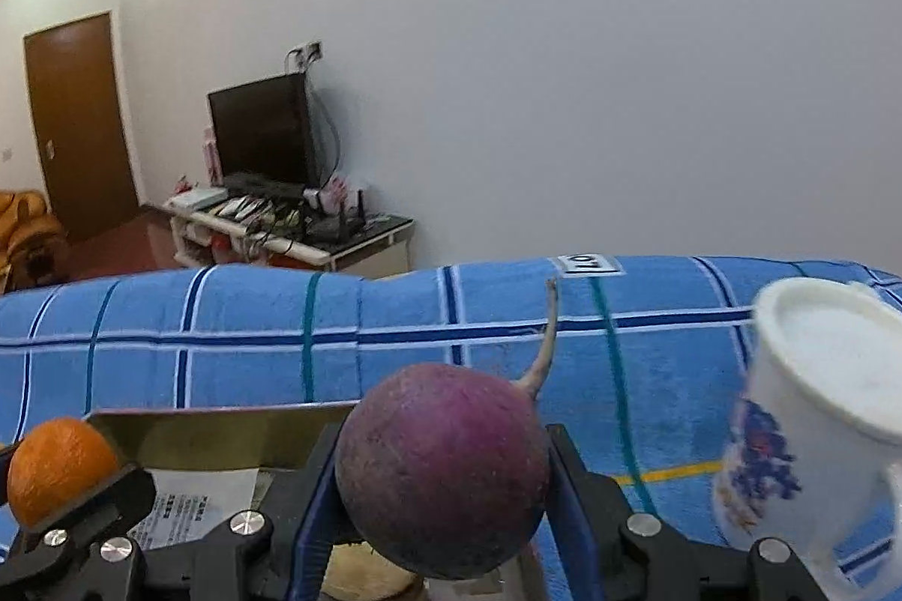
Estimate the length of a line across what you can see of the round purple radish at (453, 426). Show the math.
Real size ≈ 4.1 cm
Opposite edges: (345, 422), (545, 431)
Size in the image = √((545 − 345)² + (431 − 422)²) = 200 px
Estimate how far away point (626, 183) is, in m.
1.029
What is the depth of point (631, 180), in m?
1.016
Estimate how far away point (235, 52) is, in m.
1.804
